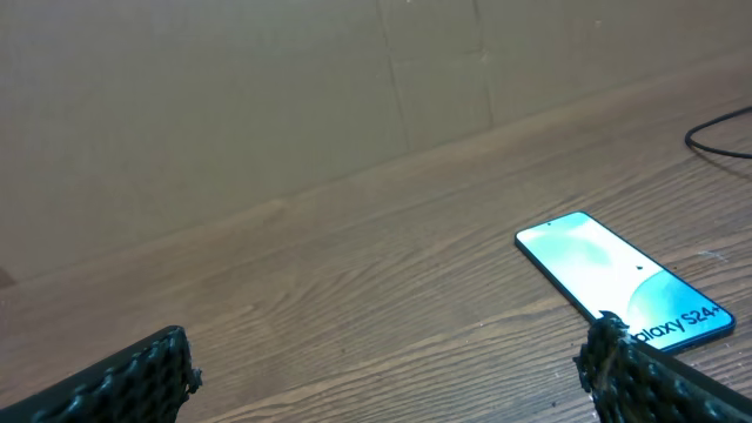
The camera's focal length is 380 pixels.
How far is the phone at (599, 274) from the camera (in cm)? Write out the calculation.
True span ≈ 15.7 cm
Opposite edges: (531, 227), (698, 343)
Span in pixels = √((698 − 531)² + (343 − 227)²) = 203 px
Depth = focal length × true span ÷ span in pixels = 380 × 15.7 ÷ 203 = 29.4 cm
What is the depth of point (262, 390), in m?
0.30
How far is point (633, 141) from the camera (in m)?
0.48
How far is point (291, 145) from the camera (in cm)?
59.0
